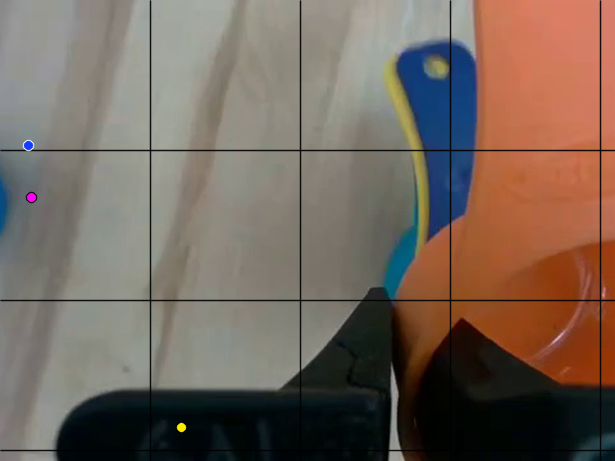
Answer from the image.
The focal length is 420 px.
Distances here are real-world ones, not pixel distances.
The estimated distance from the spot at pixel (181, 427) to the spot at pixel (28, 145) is 19.5 cm.
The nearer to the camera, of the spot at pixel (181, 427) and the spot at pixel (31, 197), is the spot at pixel (181, 427).
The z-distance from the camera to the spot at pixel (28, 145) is 19.0 cm.
